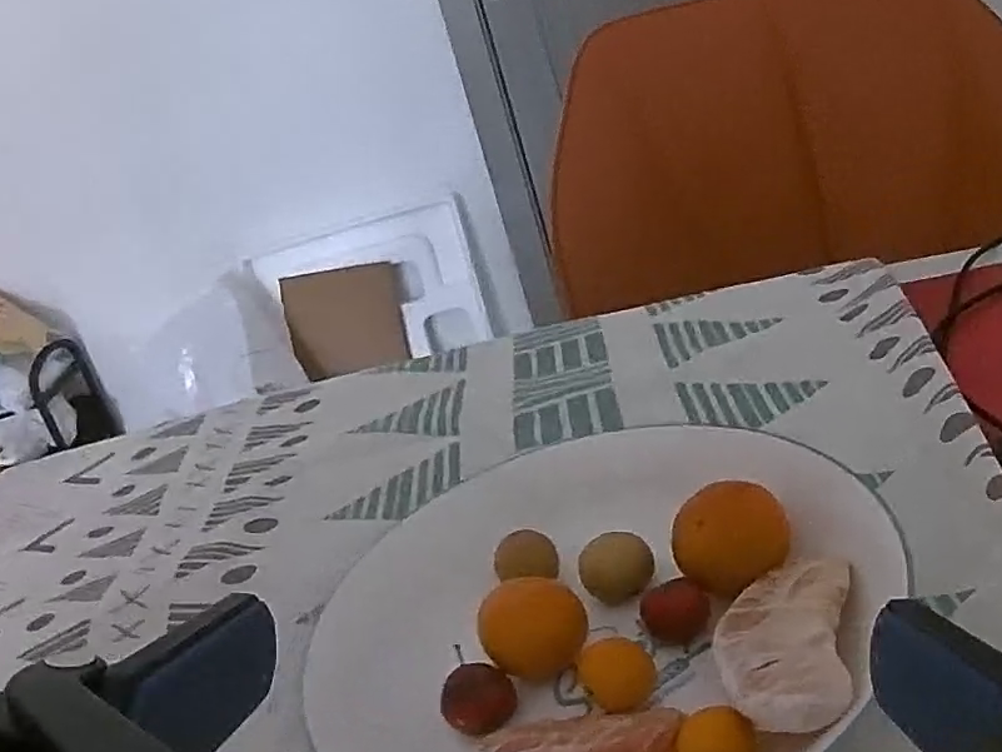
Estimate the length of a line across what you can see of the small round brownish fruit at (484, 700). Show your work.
True size ≈ 2.5 cm
Endpoints: (442, 694), (517, 705)
Size in the image = sqrt((517 - 442)^2 + (705 - 694)^2) = 76 px
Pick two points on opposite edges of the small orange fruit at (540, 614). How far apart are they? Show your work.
True size ≈ 3.6 cm
Endpoints: (500, 668), (563, 584)
Size in the image = sqrt((563 - 500)^2 + (668 - 584)^2) = 105 px
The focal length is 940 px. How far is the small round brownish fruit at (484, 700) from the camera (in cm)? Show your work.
Distance = focal length * true size / size in the image = 940 * 2.5 / 76 = 30.9 cm
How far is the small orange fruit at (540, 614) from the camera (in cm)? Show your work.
Distance = focal length * true size / size in the image = 940 * 3.6 / 105 = 32.2 cm
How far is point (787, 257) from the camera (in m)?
0.795
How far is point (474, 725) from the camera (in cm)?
29.4
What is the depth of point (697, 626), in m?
0.309
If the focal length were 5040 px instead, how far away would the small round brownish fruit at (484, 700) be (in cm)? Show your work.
Distance = focal length * true size / size in the image = 5040 * 2.5 / 76 = 165.8 cm
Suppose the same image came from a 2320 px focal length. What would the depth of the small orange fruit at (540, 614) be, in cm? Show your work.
Distance = focal length * true size / size in the image = 2320 * 3.6 / 105 = 79.5 cm
